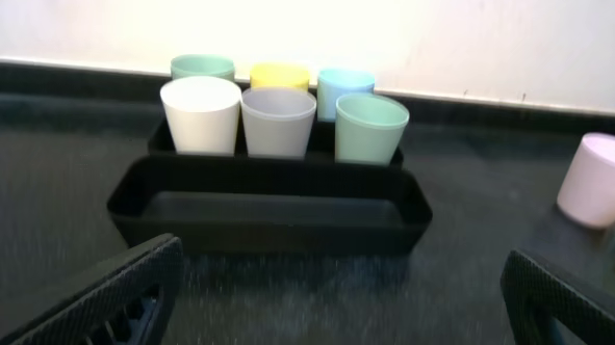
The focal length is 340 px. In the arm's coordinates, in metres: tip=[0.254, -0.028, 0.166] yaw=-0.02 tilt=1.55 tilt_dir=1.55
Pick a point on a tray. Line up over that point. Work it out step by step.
Tray: pixel (273, 239)
Where the gripper would land: below the picture
Gap right in the picture ≈ -0.036 m
Gap up in the picture ≈ 0.135 m
Picture right, in the arm's axes = (cos(yaw), sin(yaw)) = (cos(-0.02), sin(-0.02)) = (1.000, -0.020)
Picture up, in the arm's axes = (-sin(yaw), cos(yaw)) = (0.020, 1.000)
Move = gap right × picture right + gap up × picture up = -0.036 × (1.000, -0.020) + 0.135 × (0.020, 1.000) = (-0.033, 0.136) m
Target = tip + move = (0.254, -0.028) + (-0.033, 0.136) = (0.221, 0.108) m
Length of the move = √((-0.033)² + 0.136²) = 0.140 m
Lined up to begin with (within 0.02 m)? 0.140 ≥ 0.02, so no
